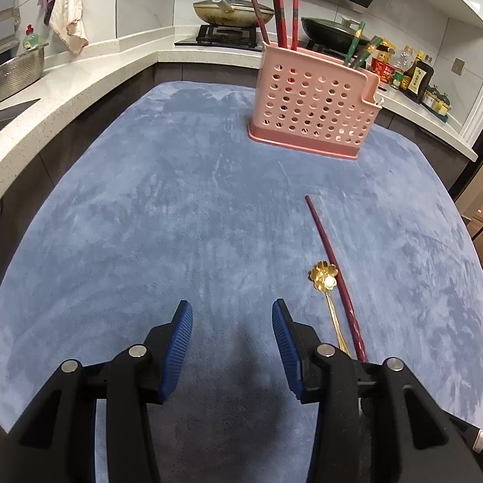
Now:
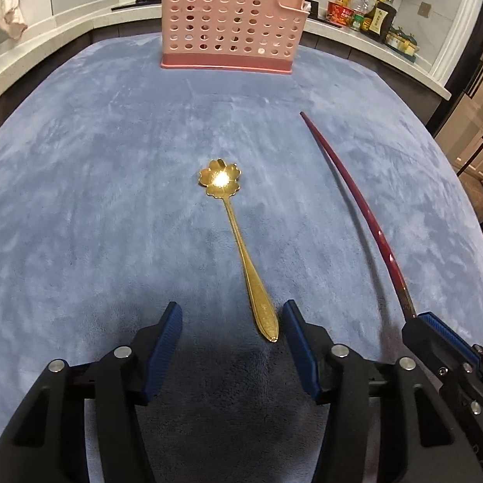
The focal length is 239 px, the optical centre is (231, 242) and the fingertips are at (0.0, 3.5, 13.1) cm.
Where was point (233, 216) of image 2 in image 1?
[332, 306]
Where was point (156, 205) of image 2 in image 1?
[280, 294]
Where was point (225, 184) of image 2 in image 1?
[332, 284]
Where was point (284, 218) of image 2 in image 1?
[362, 307]
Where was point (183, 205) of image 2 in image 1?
[299, 296]
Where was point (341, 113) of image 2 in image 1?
[396, 205]
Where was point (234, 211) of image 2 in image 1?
[332, 302]
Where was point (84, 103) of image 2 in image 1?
[185, 166]
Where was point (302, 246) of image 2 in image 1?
[371, 328]
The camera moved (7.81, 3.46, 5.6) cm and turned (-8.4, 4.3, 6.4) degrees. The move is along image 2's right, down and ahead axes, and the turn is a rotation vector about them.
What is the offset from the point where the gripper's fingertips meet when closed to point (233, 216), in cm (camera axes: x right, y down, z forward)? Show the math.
Same point in image 1: (332, 306)
Lens distortion: too large to triangulate
Depth by eye: about 15.1 cm
Right of the camera = (x - centre x) * depth / focal length = (233 - 231) * 15.1 / 239 = 0.1 cm
Down from the camera = (y - centre y) * depth / focal length = (216 - 242) * 15.1 / 239 = -1.6 cm
Offset = (right, down, depth) - fingertips = (0.1, -1.6, 15.1) - (0.0, 3.5, 13.1) = (0.1, -5.1, 2.0) cm
Between the fingers? no
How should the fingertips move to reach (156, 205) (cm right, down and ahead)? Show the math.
Same point in image 1: (280, 294)
Lens distortion: small
With the camera's turn undone = (280, 294) rotated by (8.4, -4.3, -6.4) degrees = (264, 253)
Parallax in x = 264 - 156 = 108 px
Pixels from centre = 264 - 231 = 33 px
Depth = (focal length * move right - pixels from centre * move ahead) / parallax = (239 * 7.81 - 33 * 5.6) / 108 = (1866.59 - 184.8) / 108 = 1681.79 / 108 = 15.6 cm
Right of the camera: about -5.1 cm
Down from the camera: about -2.6 cm
Offset = (right, down, depth) - fingertips = (-5.1, -2.6, 15.6) - (0.0, 3.5, 13.1) = (-5.1, -6.1, 2.5) cm
Between the fingers? no
